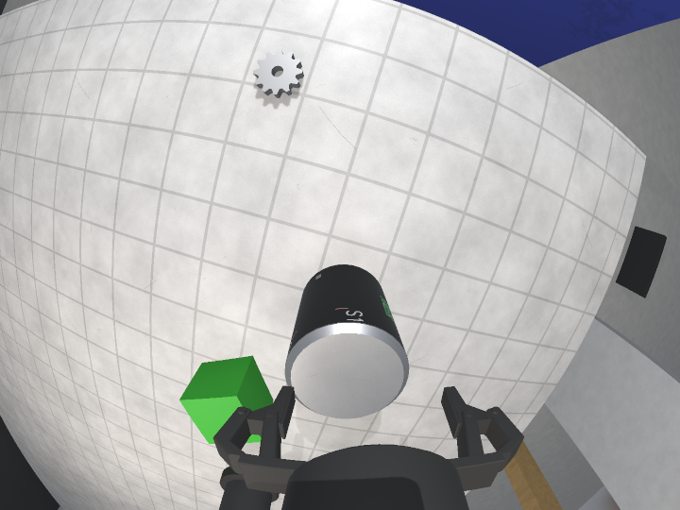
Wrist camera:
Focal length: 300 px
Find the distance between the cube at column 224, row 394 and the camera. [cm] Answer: 23.1 centimetres
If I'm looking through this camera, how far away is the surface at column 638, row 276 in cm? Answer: 107.5 centimetres
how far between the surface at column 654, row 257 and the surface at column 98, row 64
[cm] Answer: 207.1 centimetres
